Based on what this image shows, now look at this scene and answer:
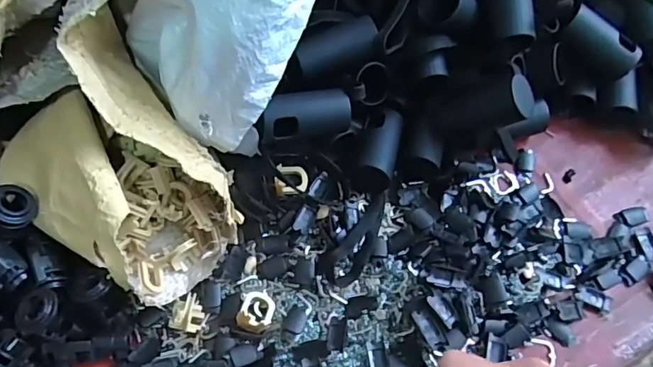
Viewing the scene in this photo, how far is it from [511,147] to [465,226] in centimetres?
7.6

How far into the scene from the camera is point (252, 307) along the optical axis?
32.8 centimetres

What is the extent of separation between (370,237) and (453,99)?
126 mm

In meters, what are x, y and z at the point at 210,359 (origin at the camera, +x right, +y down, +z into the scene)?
(-0.076, 0.115, 0.308)

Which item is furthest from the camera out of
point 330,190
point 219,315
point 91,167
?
point 330,190

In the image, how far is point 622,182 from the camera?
0.40 meters

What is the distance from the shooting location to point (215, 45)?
0.27 m

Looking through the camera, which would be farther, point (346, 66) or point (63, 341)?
point (346, 66)

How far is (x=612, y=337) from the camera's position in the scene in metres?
0.34

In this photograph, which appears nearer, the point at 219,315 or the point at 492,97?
the point at 219,315

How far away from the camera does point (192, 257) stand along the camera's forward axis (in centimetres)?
33.7

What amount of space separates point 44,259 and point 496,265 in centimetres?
29.7

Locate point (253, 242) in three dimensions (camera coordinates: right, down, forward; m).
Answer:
(-0.053, 0.043, 0.349)

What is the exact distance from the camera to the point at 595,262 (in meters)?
0.36

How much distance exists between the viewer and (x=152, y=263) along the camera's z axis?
32.3 centimetres

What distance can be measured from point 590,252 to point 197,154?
288mm

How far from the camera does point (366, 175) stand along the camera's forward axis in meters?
0.38

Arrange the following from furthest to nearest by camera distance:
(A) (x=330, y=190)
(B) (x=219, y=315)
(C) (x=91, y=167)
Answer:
(A) (x=330, y=190), (B) (x=219, y=315), (C) (x=91, y=167)

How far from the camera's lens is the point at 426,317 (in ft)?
1.05

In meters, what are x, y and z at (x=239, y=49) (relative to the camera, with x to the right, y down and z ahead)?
(-0.048, -0.073, 0.272)

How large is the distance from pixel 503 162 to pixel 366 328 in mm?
176

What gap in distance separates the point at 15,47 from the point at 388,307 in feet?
0.95

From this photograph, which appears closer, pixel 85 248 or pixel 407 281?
pixel 85 248
